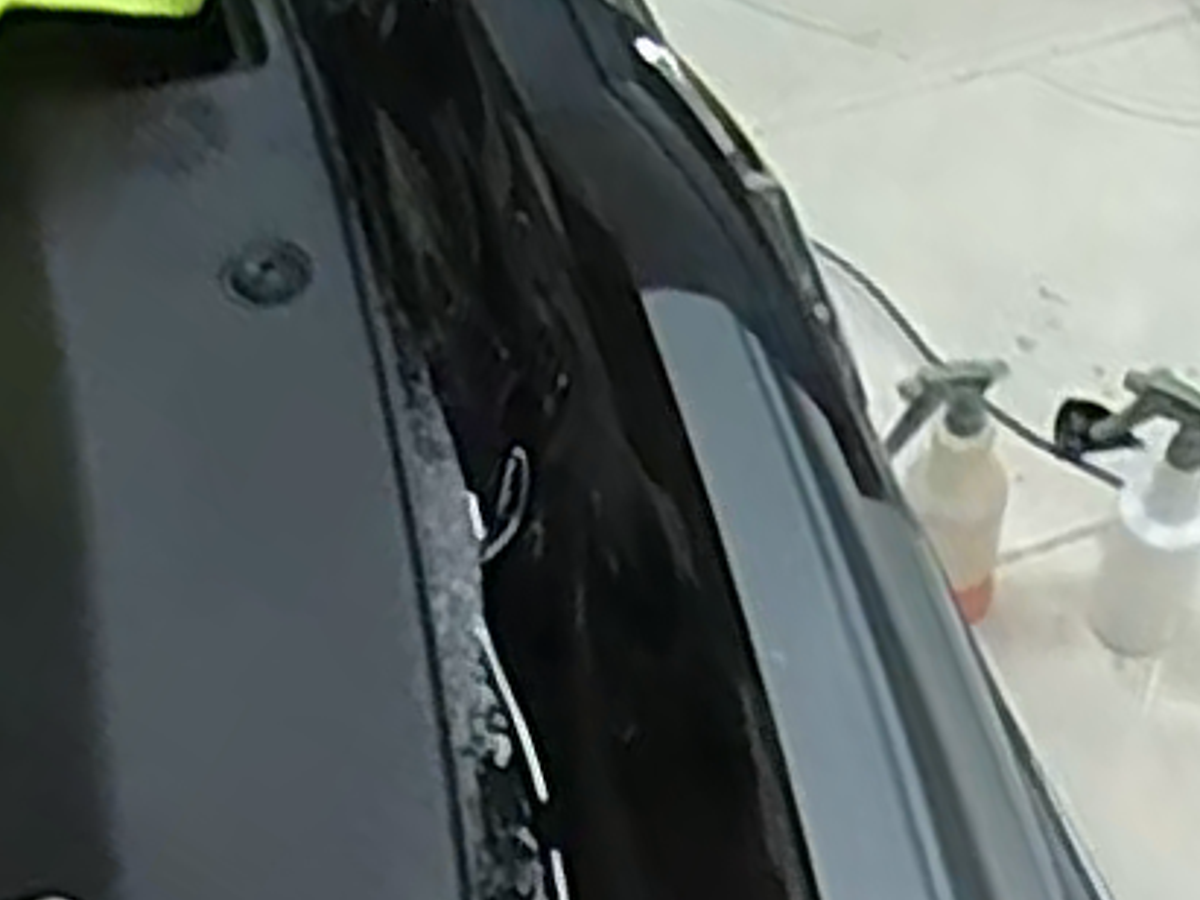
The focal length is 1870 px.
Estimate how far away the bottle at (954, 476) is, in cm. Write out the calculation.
Edge pixels: (957, 361), (969, 622)
Physical size ≈ 21.4 cm
Apparent size = √((969 − 957)² + (622 − 361)²) = 261 px
Depth = focal length × physical size ÷ apparent size = 1870 × 21.4 ÷ 261 = 153.3 cm
